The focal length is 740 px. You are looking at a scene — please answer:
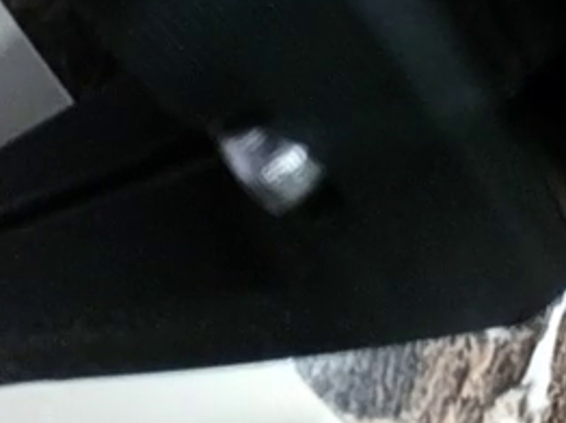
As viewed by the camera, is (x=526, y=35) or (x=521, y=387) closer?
(x=526, y=35)

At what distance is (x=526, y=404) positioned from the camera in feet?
0.438

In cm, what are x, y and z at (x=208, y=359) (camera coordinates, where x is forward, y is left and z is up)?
(5.4, 0.6, -1.1)

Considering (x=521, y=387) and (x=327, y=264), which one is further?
(x=521, y=387)

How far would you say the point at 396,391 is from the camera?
115 millimetres

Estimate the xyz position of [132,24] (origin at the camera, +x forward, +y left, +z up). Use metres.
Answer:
(0.030, 0.006, 0.008)

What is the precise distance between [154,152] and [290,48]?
0.028 meters

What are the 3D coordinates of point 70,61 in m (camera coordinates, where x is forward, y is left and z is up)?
(0.088, 0.026, 0.018)

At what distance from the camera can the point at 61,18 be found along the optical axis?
0.087 metres

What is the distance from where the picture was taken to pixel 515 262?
0.044m

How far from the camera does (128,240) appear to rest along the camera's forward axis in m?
0.054

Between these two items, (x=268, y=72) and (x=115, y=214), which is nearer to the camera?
(x=268, y=72)

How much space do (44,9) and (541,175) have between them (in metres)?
0.067

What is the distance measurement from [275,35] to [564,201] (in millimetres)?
23

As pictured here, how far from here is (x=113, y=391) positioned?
8.9 cm

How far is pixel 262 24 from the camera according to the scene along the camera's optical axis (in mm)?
30

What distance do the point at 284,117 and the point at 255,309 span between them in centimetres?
1.9

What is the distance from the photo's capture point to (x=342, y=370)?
110 millimetres

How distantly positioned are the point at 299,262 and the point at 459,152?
0.045ft

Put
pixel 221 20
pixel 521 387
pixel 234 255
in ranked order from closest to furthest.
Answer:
pixel 221 20 → pixel 234 255 → pixel 521 387

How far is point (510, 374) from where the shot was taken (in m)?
0.131

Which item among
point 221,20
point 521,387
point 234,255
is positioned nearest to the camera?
point 221,20
